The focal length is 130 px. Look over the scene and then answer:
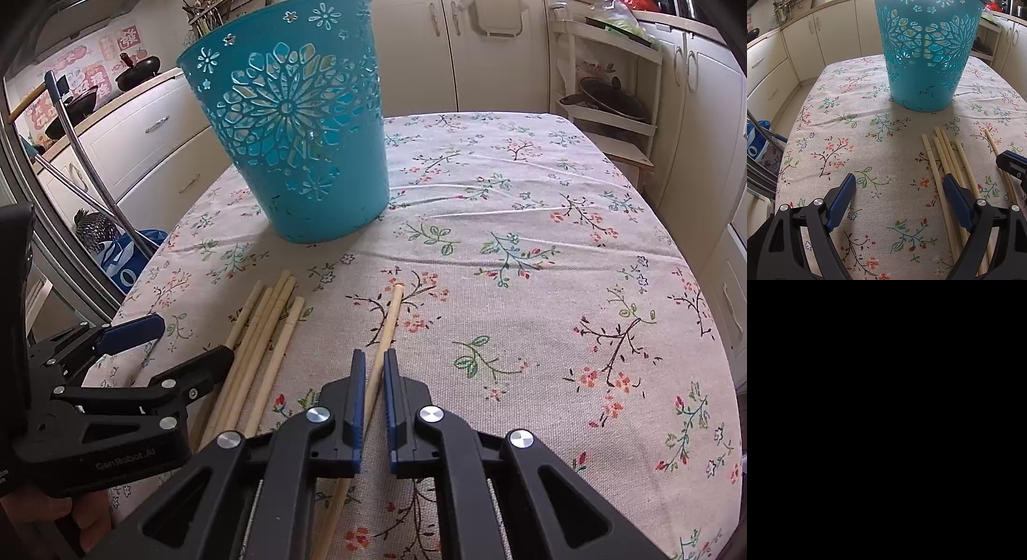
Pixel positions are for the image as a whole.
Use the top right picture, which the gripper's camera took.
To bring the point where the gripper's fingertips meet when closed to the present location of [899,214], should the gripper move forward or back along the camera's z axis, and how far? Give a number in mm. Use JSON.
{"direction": "back", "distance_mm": 28}

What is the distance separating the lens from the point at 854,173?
128 millimetres

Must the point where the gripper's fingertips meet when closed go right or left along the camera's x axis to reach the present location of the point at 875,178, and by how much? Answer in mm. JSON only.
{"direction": "left", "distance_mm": 23}

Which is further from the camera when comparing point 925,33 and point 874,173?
point 874,173

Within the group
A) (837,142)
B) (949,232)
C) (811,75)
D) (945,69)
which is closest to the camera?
(949,232)

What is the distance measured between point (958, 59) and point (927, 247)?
0.606ft

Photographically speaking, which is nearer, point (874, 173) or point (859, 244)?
point (859, 244)

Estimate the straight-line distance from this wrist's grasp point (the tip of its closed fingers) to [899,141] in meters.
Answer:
0.038

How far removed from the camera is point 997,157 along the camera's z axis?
0.111 meters

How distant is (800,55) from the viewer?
0.864m

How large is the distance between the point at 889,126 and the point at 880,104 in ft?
0.151

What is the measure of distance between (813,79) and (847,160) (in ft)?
4.548

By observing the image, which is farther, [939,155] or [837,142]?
[837,142]

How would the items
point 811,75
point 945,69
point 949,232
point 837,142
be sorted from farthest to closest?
point 811,75 → point 837,142 → point 945,69 → point 949,232

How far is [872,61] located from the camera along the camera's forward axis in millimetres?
292

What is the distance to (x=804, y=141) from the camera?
0.158m

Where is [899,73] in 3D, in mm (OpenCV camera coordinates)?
(13, -77, 141)

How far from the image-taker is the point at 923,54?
105mm

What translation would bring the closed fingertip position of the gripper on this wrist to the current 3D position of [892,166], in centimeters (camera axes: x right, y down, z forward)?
(-0.6, -0.9, 0.1)

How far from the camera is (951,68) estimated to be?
117mm

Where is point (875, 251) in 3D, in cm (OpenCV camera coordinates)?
(-1.2, 9.3, 8.2)

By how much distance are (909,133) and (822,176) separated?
11.1 centimetres

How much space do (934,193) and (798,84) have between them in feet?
5.105

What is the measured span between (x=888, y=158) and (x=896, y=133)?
34mm

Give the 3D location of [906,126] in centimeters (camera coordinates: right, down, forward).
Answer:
(2.4, -1.7, 16.1)

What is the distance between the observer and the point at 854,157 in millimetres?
139

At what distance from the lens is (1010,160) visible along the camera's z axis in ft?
0.304
